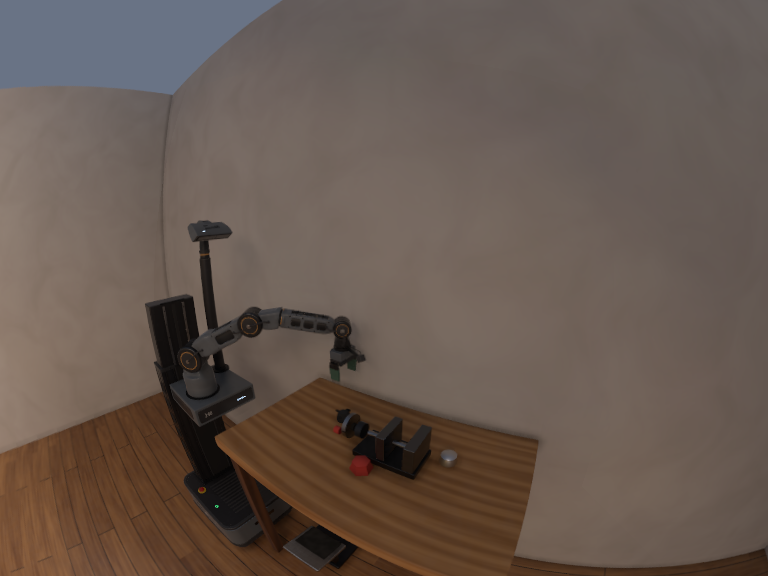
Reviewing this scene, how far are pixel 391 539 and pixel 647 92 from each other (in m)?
1.413

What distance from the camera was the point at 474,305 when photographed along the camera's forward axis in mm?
904

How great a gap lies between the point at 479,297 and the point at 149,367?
9.875 feet

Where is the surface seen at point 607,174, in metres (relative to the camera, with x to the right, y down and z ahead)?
(0.634, -0.322, 0.617)

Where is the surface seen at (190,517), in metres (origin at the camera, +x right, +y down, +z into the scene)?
(-1.134, 1.345, 1.069)

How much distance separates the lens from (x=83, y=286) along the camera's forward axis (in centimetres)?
155.3

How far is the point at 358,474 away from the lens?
29.12 inches

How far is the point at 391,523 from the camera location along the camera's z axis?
1.877ft

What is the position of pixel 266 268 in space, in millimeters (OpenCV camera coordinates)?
(-595, -99, 1402)

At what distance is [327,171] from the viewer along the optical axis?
110.3 cm

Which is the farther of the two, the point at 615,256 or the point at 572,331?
the point at 572,331

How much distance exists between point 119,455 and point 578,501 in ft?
9.503

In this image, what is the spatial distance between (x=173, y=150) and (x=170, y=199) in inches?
17.69

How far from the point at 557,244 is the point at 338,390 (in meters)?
1.029

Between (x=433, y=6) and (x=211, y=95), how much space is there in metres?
1.644

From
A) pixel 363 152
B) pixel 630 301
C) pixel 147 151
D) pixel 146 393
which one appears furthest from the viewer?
pixel 146 393

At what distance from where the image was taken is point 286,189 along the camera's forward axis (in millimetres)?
1238

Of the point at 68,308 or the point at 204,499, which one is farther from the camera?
the point at 68,308

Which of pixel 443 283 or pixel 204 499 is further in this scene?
pixel 204 499

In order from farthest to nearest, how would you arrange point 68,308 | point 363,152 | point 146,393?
point 146,393 → point 68,308 → point 363,152

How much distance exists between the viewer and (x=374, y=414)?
3.472ft

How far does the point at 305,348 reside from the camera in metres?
1.353

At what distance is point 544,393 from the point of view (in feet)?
2.697
